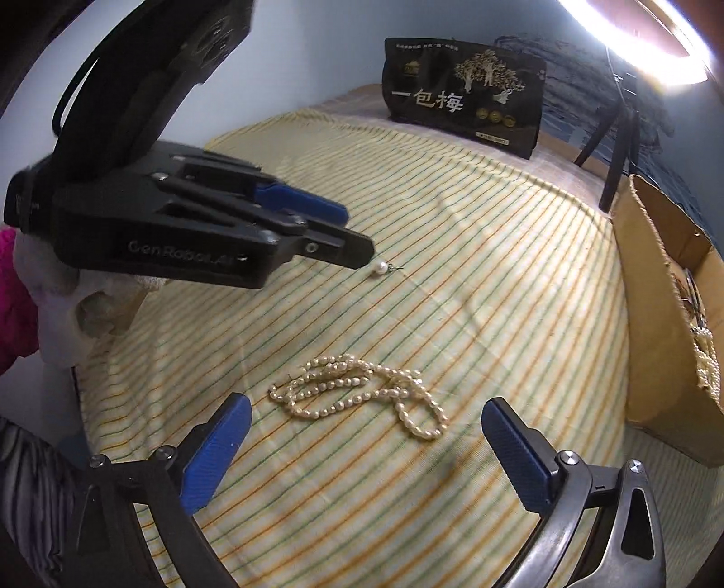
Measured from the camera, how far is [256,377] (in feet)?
0.472

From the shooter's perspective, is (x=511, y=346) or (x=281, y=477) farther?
(x=511, y=346)

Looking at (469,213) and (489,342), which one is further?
(469,213)

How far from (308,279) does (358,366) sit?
0.073 m

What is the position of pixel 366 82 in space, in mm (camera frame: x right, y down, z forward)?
(4, -548, 490)

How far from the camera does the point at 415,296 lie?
164mm

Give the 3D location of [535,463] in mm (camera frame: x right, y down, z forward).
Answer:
(52, 46, 64)

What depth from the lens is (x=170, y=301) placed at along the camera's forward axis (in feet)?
0.599

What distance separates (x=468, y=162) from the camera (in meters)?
0.261

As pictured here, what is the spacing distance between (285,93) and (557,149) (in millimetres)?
504

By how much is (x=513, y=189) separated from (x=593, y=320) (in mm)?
154

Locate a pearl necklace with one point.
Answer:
(362, 391)

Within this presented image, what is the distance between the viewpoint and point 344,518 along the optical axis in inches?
3.93

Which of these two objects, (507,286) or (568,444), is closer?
(568,444)

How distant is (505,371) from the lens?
0.132 metres

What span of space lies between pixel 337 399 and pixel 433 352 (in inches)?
2.18

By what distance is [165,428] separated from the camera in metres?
0.126

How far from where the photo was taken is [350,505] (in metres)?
0.103
